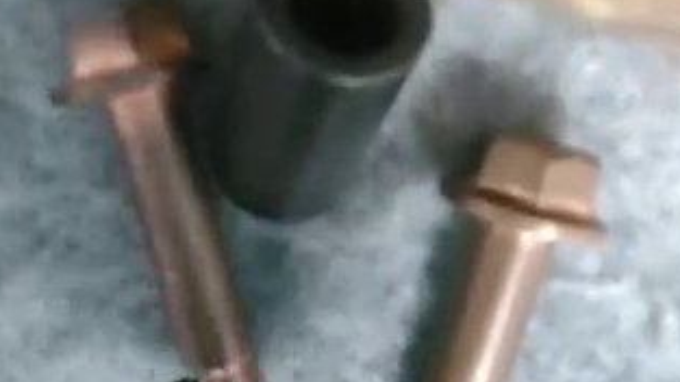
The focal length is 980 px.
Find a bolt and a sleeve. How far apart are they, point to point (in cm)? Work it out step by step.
Bolt: pixel (174, 218), depth ≈ 11.9 cm
Sleeve: pixel (316, 68), depth ≈ 9.1 cm
Gap in the image plane ≈ 2.1 cm
Depth gap = 11.9 − 9.1 = 2.8 cm
Total distance = √(gap in the image plane² + depth gap²) = √(2.1² + 2.8²) = 3.5 cm
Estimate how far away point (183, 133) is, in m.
0.120
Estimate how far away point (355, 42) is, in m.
0.101
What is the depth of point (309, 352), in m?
0.130
